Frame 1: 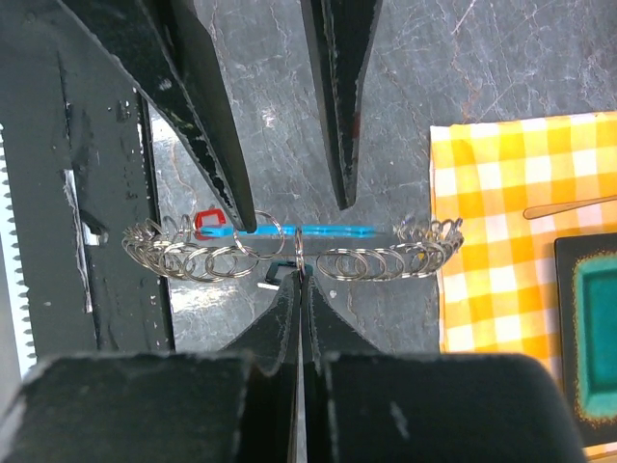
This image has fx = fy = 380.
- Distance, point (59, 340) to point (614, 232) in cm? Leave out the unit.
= 52.2
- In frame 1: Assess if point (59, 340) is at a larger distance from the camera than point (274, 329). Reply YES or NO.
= YES
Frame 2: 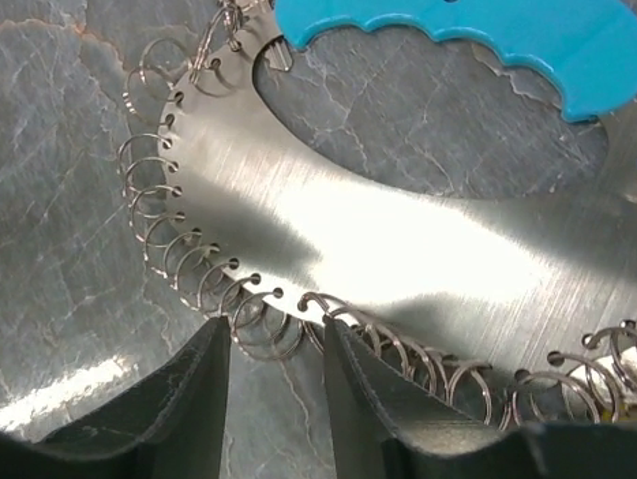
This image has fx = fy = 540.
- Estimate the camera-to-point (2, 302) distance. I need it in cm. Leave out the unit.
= 22.0
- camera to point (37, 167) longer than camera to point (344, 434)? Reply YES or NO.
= YES
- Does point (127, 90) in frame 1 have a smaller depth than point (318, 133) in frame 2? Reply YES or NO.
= NO
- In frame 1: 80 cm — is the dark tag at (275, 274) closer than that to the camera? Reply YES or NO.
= YES
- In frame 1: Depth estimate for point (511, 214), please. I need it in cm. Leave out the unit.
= 36.8
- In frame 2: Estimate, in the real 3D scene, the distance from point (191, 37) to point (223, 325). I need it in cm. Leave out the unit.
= 12.0
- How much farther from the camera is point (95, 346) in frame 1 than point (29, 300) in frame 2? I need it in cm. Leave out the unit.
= 11.7
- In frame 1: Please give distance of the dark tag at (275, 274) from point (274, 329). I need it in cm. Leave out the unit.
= 25.6
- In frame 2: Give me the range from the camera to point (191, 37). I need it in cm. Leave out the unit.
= 20.3
